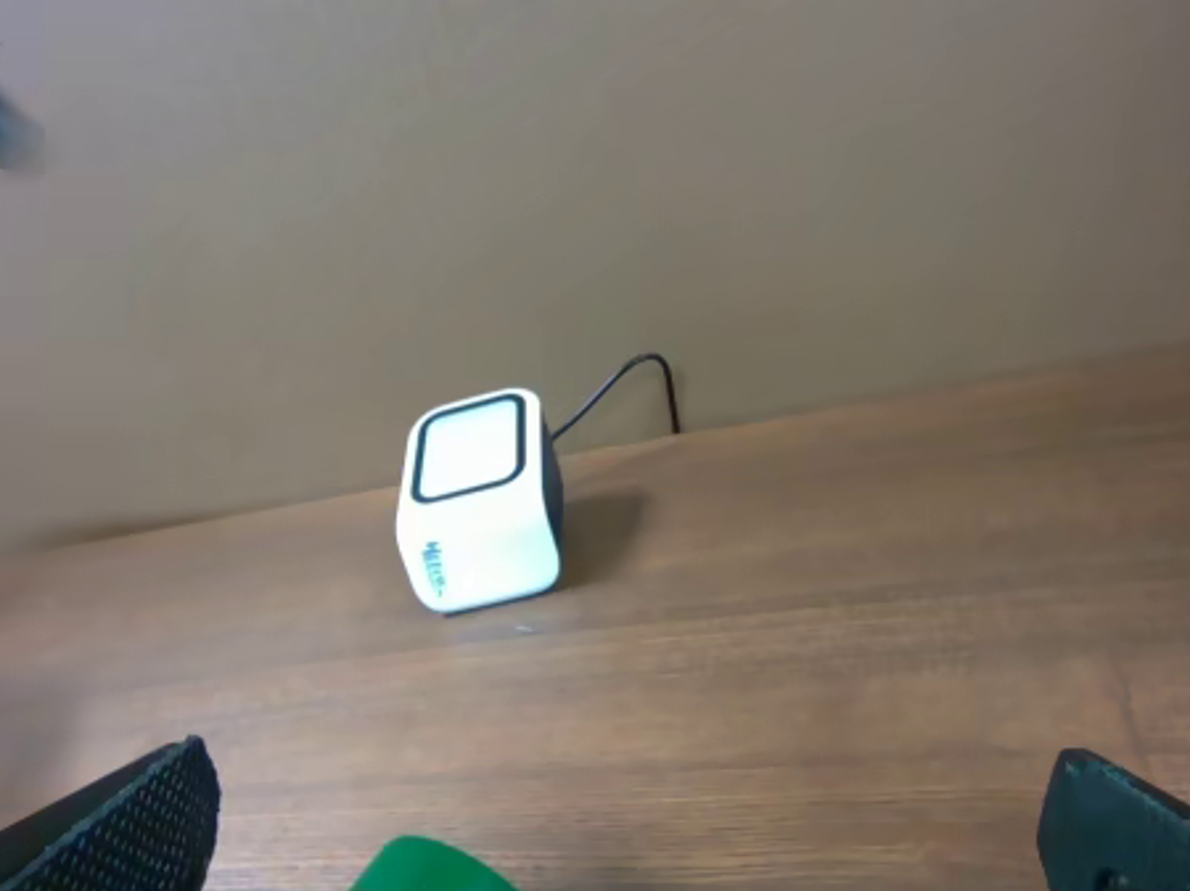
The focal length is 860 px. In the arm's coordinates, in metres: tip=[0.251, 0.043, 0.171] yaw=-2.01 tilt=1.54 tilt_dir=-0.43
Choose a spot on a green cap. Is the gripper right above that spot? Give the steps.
Green cap: pixel (429, 881)
Where the gripper would land: below the picture
Offset right in the picture ≈ -0.092 m
Offset up in the picture ≈ 0.097 m
Picture right, in the arm's axes = (cos(yaw), sin(yaw)) = (cos(-2.01), sin(-2.01)) = (-0.425, -0.905)
Picture up, in the arm's axes = (-sin(yaw), cos(yaw)) = (0.905, -0.425)
Move = offset right * picture right + offset up * picture up = -0.092 * (-0.425, -0.905) + 0.097 * (0.905, -0.425) = (0.127, 0.042) m
Goal = tip + move = (0.251, 0.043) + (0.127, 0.042) = (0.378, 0.085) m
Length of the move = sqrt(0.127^2 + 0.042^2) = 0.134 m
Lined up (within 0.02 m)? 0.134 >= 0.02, so no
